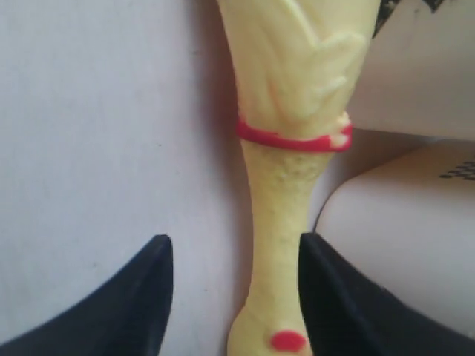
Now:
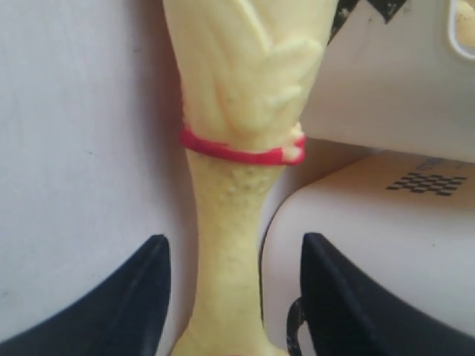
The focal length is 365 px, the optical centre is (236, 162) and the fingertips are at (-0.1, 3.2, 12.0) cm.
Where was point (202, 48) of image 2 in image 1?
[255, 48]
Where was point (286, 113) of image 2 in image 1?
[333, 102]
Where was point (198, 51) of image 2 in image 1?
[252, 50]
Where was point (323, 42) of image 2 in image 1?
[368, 34]
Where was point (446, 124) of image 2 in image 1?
out of view
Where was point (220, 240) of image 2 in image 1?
[273, 222]
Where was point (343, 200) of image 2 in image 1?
[392, 189]
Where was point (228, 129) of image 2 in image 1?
[279, 119]
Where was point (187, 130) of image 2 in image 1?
[241, 122]
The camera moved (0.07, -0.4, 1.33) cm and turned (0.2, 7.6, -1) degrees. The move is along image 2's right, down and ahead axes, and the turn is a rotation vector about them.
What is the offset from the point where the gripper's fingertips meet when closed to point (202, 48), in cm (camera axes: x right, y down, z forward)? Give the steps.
In image 1: (255, 48)
Lens distortion: small
Corrected for the turn = (255, 48) rotated by (-0.2, -7.6, 1) degrees = (208, 49)
Shift in x = 208 − 202 = 6 px, too small to triangulate
Depth ≈ 10.2 cm
Right of the camera = (x − centre x) × depth / focal length = (202 − 236) × 10.2 / 365 = -1.0 cm
Down from the camera = (y − centre y) × depth / focal length = (48 − 162) × 10.2 / 365 = -3.2 cm
From the fingertips = (right, down, depth) − fingertips = (-1.0, -3.2, 10.2) − (-0.1, 3.2, 12.0) = (-0.9, -6.4, -1.8) cm
Between the fingers? no
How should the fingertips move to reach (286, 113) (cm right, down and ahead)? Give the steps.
In image 1: (333, 102)
Lens distortion: small
Corrected for the turn = (333, 102) rotated by (-0.2, -7.6, 1) degrees = (284, 106)
Shift in y = 106 − 113 = -7 px, too small to triangulate
Depth ≈ 11.2 cm
Right of the camera = (x − centre x) × depth / focal length = (286 − 236) × 11.2 / 365 = 1.5 cm
Down from the camera = (y − centre y) × depth / focal length = (113 − 162) × 11.2 / 365 = -1.5 cm
From the fingertips = (right, down, depth) − fingertips = (1.5, -1.5, 11.2) − (-0.1, 3.2, 12.0) = (1.6, -4.7, -0.8) cm
Between the fingers? no
